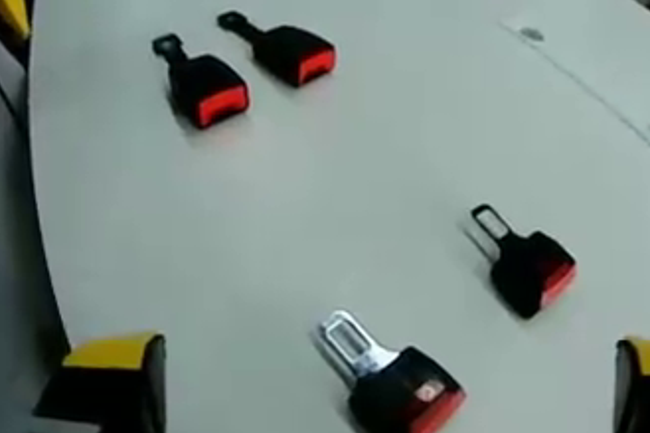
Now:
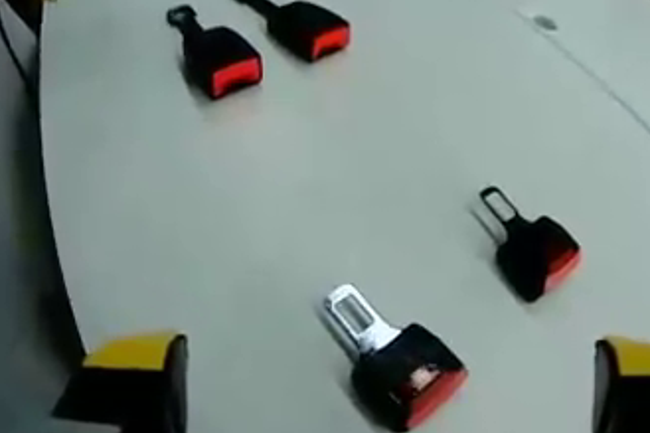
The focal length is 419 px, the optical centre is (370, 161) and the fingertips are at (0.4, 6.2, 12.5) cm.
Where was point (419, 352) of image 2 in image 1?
[416, 376]
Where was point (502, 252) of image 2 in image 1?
[496, 270]
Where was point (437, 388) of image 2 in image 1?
[435, 410]
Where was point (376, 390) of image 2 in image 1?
[374, 414]
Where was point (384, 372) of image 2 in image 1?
[381, 397]
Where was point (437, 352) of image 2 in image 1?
[434, 375]
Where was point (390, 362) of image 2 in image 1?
[387, 386]
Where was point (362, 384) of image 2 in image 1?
[360, 409]
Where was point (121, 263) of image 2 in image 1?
[115, 294]
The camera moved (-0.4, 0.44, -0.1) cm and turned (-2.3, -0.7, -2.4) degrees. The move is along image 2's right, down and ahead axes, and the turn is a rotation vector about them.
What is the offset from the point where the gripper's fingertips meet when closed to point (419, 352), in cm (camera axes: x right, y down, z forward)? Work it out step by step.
In image 1: (416, 376)
Lens distortion: too large to triangulate
Estimated depth ≈ 19.8 cm
Right of the camera ≈ 2.5 cm
Down from the camera ≈ 9.8 cm
Offset = (right, down, depth) − fingertips = (2.5, 9.8, 19.8) − (0.4, 6.2, 12.5) = (2.1, 3.6, 7.3) cm
Between the fingers? no
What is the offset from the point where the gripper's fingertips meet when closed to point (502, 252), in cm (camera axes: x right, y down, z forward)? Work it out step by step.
In image 1: (496, 270)
Lens distortion: small
Without the rotation = (496, 270) rotated by (2.3, 0.7, 2.4) degrees = (496, 258)
Disparity in x = 496 − 502 = -6 px, too small to triangulate
Estimated depth ≈ 26.7 cm
Right of the camera ≈ 8.8 cm
Down from the camera ≈ 6.1 cm
Offset = (right, down, depth) − fingertips = (8.8, 6.1, 26.7) − (0.4, 6.2, 12.5) = (8.4, -0.1, 14.2) cm
Between the fingers? no
